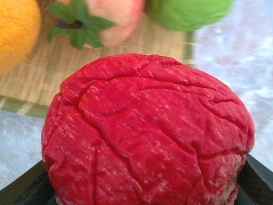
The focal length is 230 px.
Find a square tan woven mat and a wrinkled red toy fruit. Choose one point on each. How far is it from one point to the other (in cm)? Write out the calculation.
Square tan woven mat: pixel (22, 82), depth ≈ 14.8 cm
Wrinkled red toy fruit: pixel (148, 135), depth ≈ 6.4 cm
Difference in the image plane ≈ 8.1 cm
Depth difference = 14.8 - 6.4 = 8.4 cm
Distance = √(difference in the image plane² + depth difference²) = √(8.1² + 8.4²) = 11.7 cm
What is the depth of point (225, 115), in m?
0.071
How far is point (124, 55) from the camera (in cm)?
8.4
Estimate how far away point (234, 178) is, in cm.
6.9
